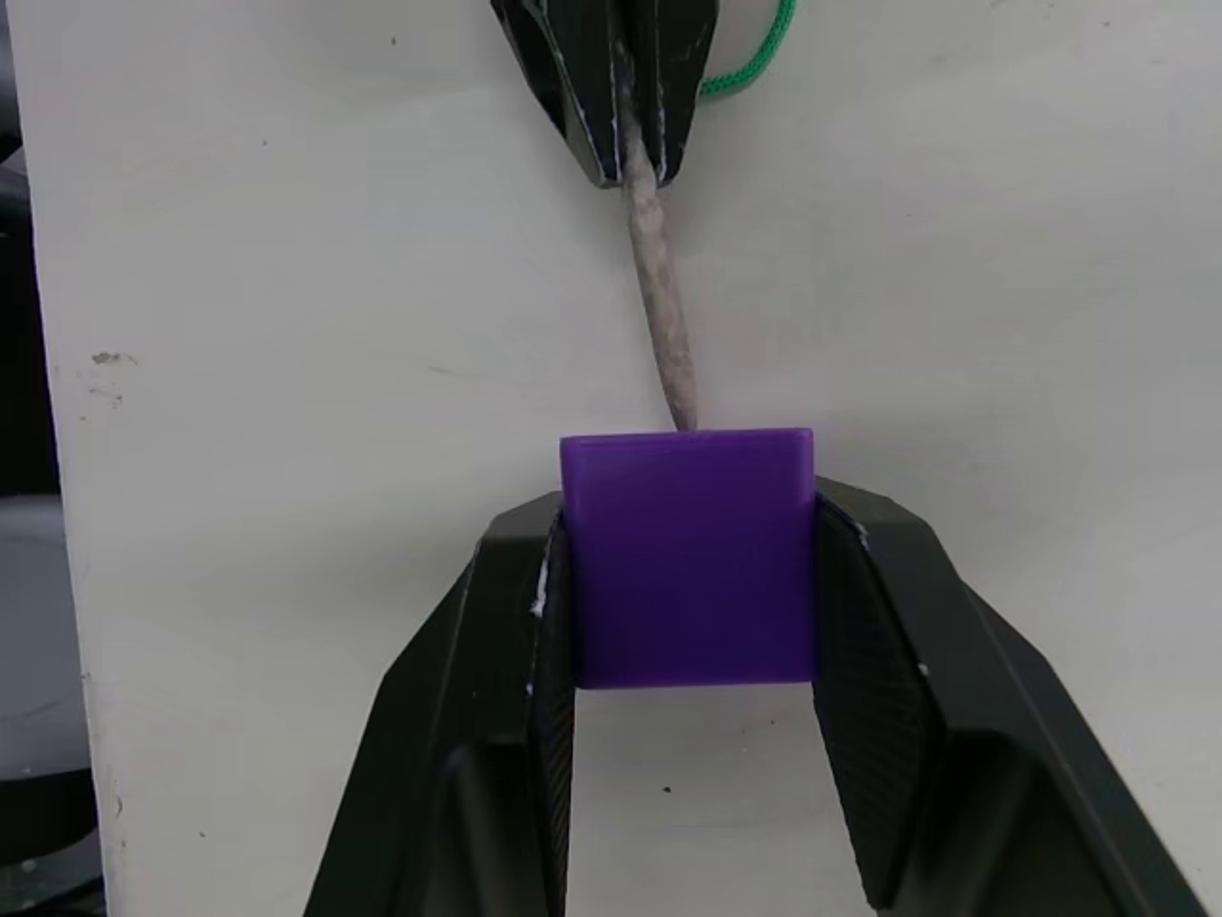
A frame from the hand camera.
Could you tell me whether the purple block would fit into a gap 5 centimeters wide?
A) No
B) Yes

B) Yes

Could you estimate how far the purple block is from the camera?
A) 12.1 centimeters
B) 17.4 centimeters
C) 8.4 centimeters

C) 8.4 centimeters

